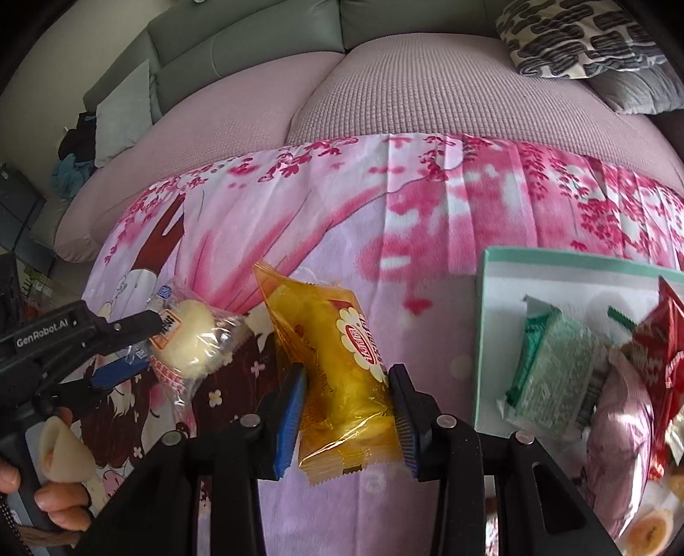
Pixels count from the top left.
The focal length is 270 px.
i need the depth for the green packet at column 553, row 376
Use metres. 0.091 metres
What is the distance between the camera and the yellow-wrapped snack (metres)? 0.098 metres
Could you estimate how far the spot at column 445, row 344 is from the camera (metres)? 0.140 metres
